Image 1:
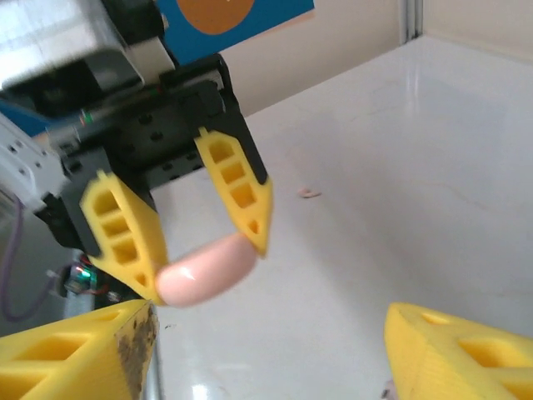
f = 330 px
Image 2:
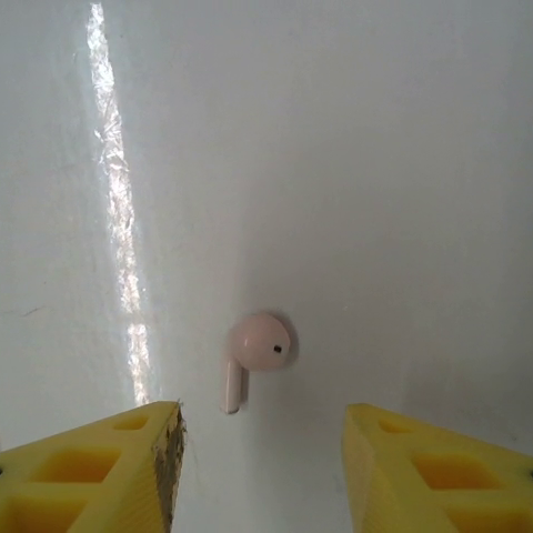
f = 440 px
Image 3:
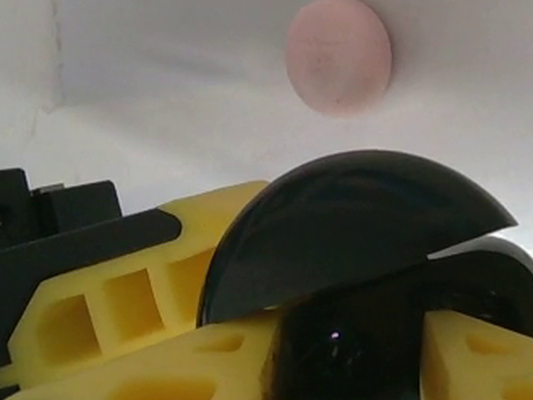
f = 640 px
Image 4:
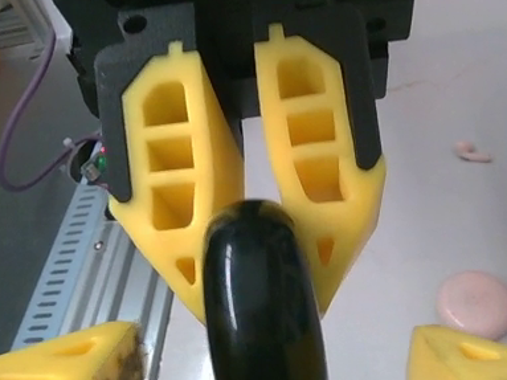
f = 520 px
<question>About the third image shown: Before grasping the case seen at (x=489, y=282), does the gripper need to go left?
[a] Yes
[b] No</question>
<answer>[b]</answer>
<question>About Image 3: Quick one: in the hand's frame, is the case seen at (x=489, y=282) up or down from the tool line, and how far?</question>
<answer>0.4 in up</answer>
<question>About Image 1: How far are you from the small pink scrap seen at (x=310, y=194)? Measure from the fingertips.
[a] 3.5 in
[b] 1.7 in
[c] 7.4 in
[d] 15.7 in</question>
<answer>[d]</answer>
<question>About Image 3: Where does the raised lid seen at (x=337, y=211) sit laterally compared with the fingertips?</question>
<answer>0.1 in left</answer>
